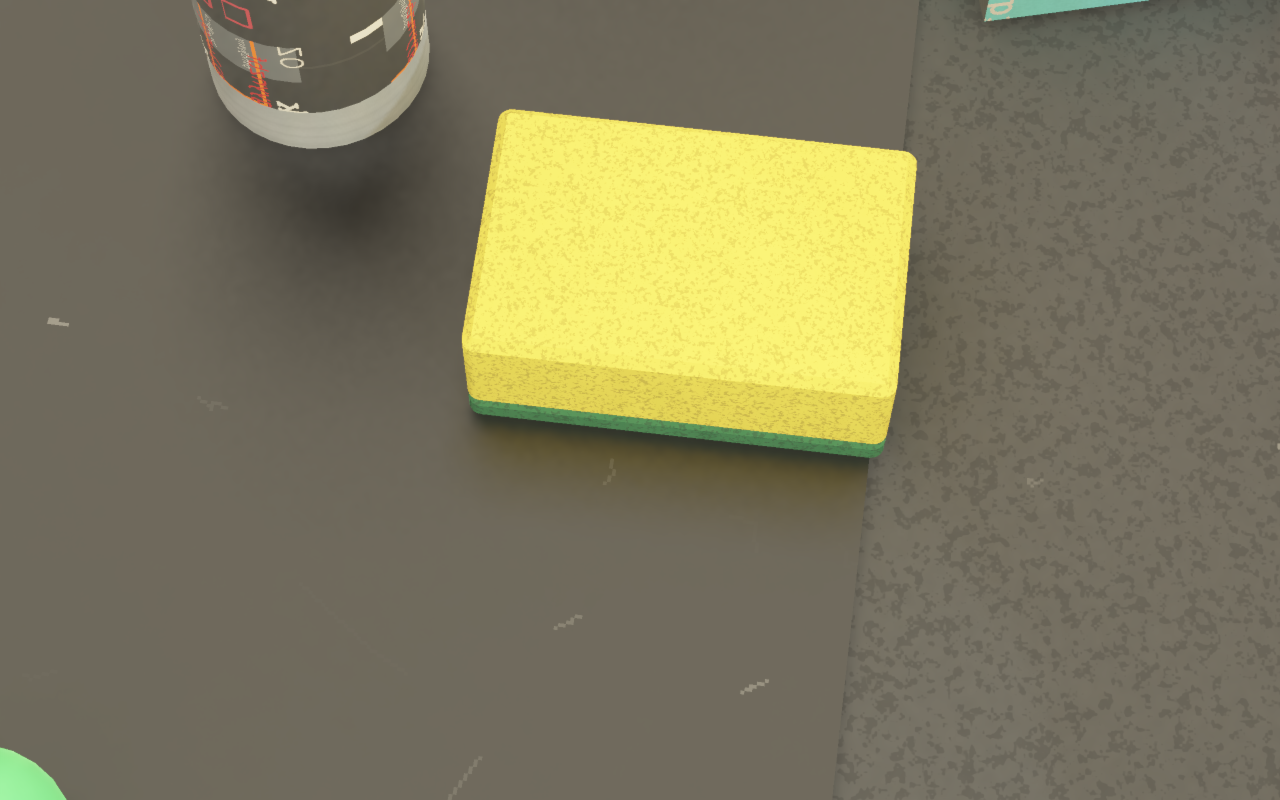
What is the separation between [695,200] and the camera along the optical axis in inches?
21.23

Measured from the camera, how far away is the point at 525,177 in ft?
1.776

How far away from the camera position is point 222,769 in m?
0.522

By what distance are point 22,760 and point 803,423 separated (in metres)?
0.167

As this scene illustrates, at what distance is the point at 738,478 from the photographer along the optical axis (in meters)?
0.549

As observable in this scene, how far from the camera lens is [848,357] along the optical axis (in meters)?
0.525

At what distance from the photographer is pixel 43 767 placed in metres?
0.522

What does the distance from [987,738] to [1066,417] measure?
73mm

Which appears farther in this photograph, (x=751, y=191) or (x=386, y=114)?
(x=386, y=114)

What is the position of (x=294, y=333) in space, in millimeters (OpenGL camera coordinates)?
(-73, 14, -562)

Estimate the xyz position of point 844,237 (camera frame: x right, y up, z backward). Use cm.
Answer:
(4.1, 3.3, -53.6)

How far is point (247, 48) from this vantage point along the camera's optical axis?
54.9 centimetres

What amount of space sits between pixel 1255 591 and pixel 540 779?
150mm

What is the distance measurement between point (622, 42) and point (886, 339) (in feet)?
0.358

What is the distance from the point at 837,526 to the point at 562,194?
0.289 ft

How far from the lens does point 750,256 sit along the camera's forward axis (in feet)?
1.752

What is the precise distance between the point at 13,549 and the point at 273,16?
0.395ft

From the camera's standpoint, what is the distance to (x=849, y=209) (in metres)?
0.539

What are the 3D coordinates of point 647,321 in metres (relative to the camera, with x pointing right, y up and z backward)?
(0.001, 0.016, -0.528)

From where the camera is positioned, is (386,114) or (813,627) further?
(386,114)
